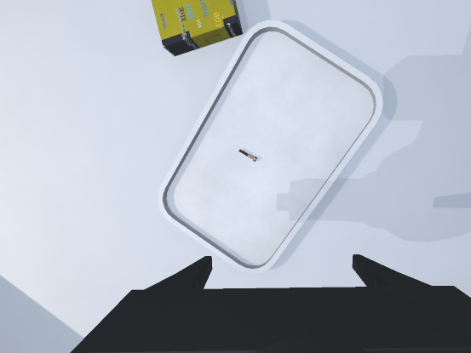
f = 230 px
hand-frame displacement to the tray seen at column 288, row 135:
right: 1.3 centimetres, up: 8.0 centimetres and forward: 10.4 centimetres
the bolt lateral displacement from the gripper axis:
left: 2.7 centimetres
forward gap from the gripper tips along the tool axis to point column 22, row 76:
15.3 centimetres
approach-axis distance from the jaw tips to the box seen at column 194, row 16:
10.0 centimetres
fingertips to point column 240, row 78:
17.8 centimetres
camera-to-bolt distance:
22.9 centimetres
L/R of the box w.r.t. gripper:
left
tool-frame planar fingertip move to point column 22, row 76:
left: 28.1 centimetres and up: 14.8 centimetres
